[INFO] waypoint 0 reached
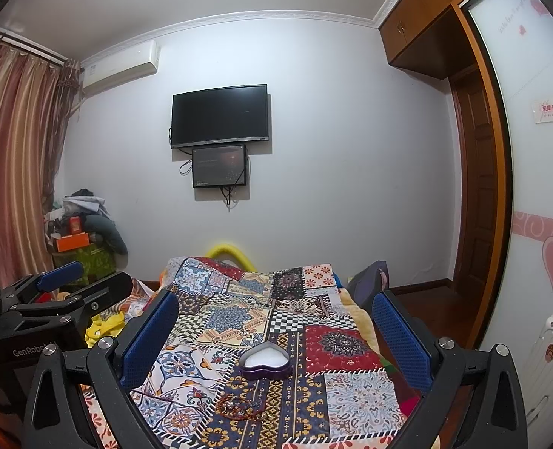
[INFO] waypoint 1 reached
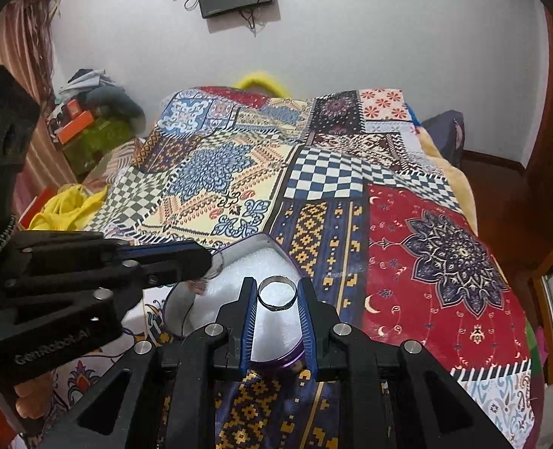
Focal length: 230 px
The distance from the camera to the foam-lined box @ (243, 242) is 17 centimetres.
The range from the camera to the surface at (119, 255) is 10 centimetres.
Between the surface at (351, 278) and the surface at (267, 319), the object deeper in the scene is the surface at (351, 278).
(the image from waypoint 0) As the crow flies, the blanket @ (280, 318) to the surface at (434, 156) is 191 centimetres.
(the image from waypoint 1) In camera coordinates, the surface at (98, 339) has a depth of 5 centimetres.
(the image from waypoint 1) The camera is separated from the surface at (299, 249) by 20 centimetres.
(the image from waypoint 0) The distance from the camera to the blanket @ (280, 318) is 60 centimetres.
